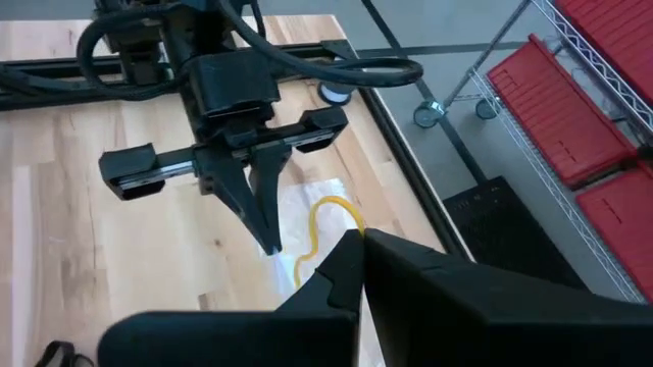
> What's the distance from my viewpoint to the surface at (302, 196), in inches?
19.7 in
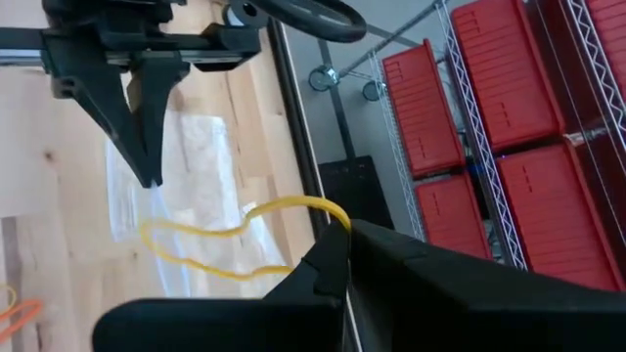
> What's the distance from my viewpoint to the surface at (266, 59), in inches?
21.7 in
